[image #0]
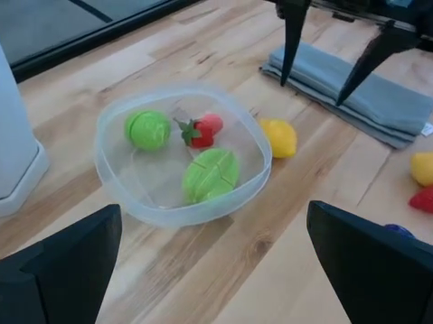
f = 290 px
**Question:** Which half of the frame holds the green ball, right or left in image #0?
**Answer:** left

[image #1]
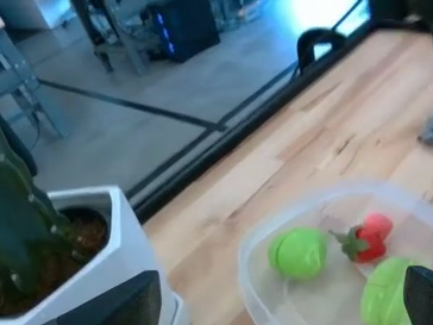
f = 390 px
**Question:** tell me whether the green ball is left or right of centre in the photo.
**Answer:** right

